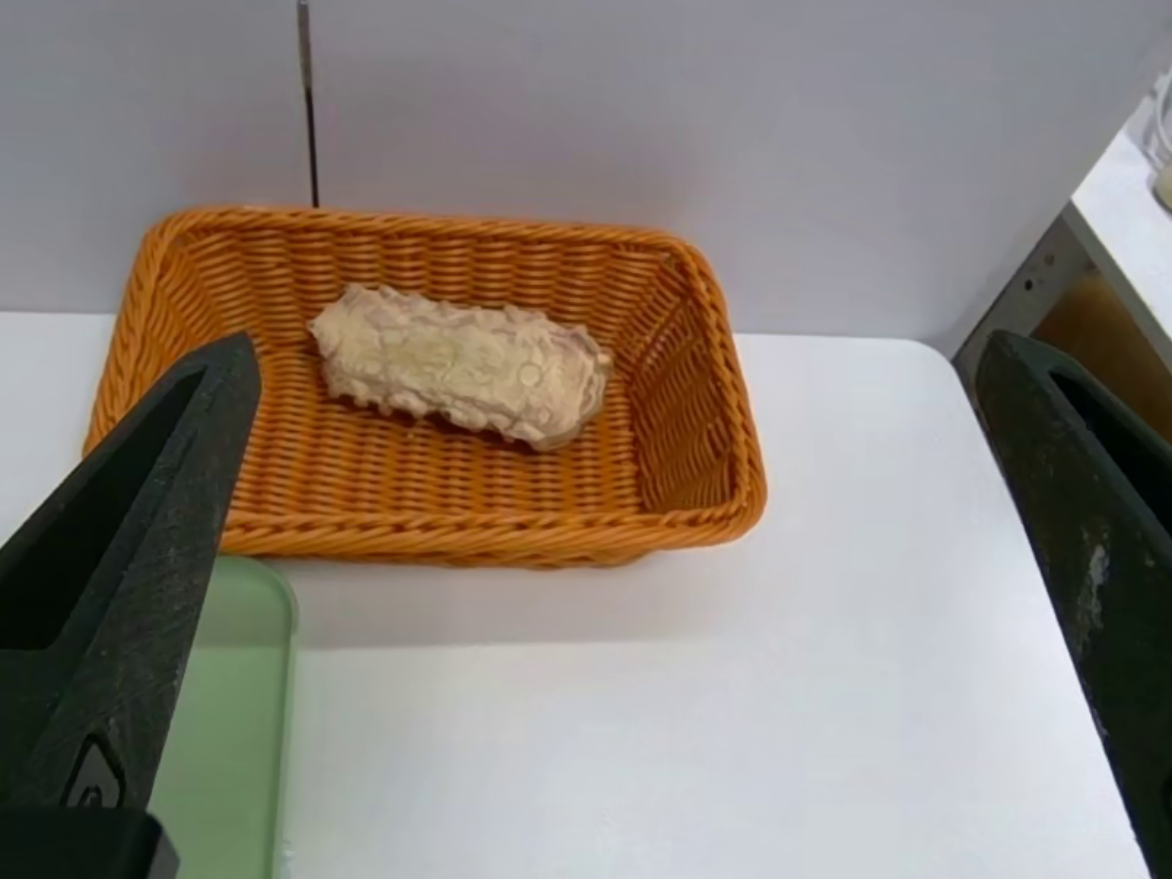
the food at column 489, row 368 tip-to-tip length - 16 cm
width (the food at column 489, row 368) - 6 cm
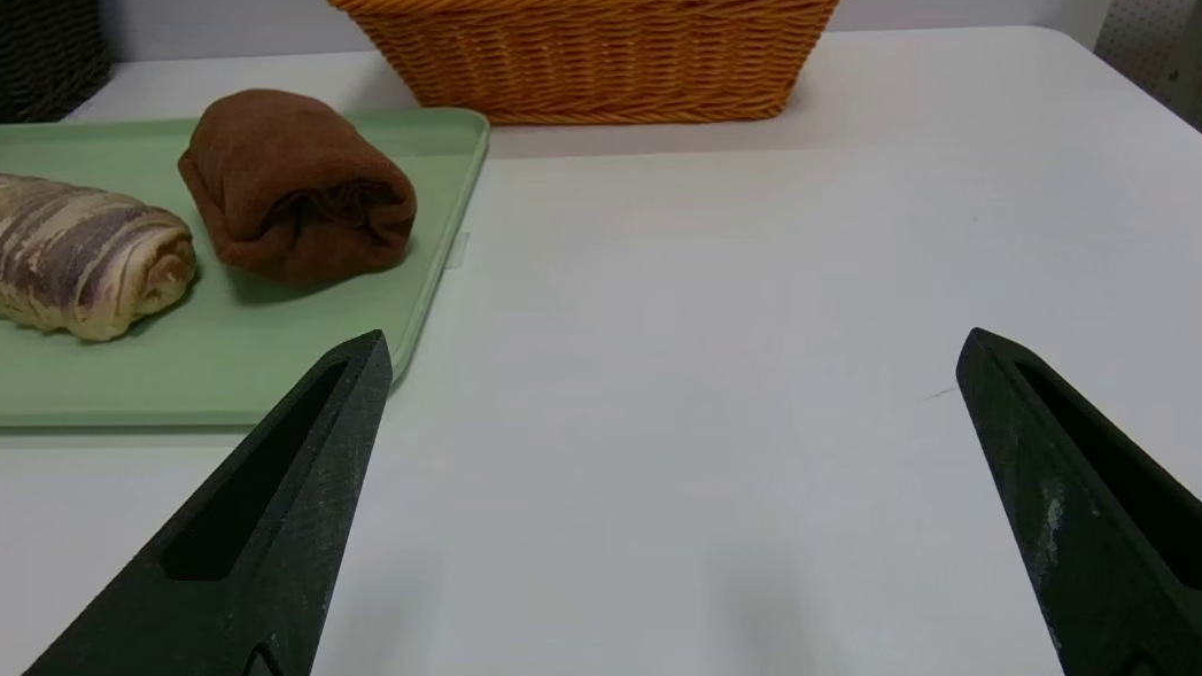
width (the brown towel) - 11 cm
